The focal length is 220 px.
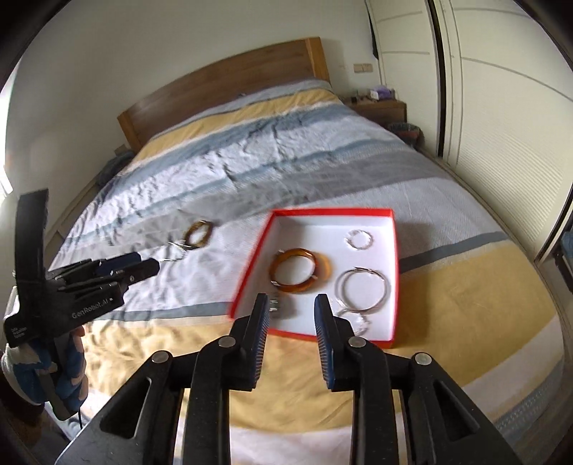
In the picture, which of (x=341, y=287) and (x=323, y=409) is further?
(x=341, y=287)

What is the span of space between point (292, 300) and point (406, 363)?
0.770ft

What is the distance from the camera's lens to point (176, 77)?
48.30 inches

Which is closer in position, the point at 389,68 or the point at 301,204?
the point at 301,204

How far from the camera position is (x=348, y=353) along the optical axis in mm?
75

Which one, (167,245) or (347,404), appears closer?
(347,404)

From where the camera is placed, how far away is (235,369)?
69 mm

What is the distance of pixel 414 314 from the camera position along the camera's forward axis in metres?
0.233

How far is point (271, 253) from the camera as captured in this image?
14.20 inches

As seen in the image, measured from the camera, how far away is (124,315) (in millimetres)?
341

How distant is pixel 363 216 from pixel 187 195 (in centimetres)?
53.7

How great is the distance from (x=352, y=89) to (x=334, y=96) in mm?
567

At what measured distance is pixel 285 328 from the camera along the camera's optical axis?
27.2 centimetres

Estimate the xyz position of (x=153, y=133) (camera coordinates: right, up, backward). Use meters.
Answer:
(-1.222, 0.980, -1.496)

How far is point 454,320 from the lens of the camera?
208mm

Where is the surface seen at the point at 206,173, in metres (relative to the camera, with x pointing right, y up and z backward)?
(-0.298, 0.248, -0.709)

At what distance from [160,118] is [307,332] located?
6.597ft

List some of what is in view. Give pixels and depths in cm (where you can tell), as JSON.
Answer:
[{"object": "amber bangle", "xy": [299, 275]}, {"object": "bedspread", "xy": [466, 286], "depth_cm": 23.0}, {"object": "red box", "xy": [251, 265], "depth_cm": 32.0}, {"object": "dark brown bangle", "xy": [199, 234]}, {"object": "large silver hoop", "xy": [362, 290]}]
